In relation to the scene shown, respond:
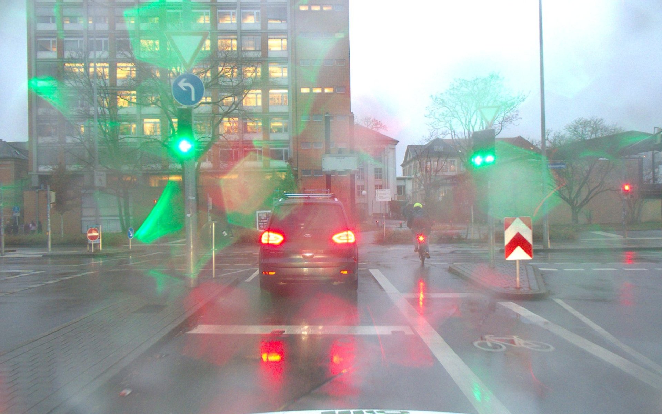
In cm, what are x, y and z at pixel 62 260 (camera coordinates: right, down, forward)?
(-1254, 248, 2552)

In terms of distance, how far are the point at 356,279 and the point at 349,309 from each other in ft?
1.68

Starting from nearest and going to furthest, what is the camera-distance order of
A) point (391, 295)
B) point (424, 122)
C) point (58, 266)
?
point (391, 295), point (424, 122), point (58, 266)

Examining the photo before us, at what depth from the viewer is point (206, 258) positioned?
10.3 meters

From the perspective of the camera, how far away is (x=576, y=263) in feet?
32.6

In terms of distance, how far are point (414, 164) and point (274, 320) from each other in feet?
19.8

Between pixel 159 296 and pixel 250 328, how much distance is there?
162cm

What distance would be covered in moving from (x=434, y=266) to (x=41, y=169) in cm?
7652

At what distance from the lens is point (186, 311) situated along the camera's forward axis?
7893 millimetres

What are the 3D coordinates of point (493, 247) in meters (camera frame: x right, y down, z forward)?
(2.93, 0.78, 10.35)

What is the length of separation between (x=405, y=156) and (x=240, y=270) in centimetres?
550

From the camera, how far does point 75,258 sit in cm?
2575

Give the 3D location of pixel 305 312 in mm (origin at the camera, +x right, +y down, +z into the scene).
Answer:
(-521, 1752, 9396)

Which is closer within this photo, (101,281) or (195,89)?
(195,89)

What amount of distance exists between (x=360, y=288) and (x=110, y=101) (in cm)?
544

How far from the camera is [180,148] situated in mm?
52601

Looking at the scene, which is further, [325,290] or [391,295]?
[391,295]

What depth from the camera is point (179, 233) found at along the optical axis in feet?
170

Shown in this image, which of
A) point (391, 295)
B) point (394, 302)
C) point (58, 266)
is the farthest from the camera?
point (58, 266)

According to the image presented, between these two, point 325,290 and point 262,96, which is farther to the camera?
point 262,96

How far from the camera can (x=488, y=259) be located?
10.3 metres

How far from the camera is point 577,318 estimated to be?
386 inches

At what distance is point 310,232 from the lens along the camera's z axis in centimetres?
960
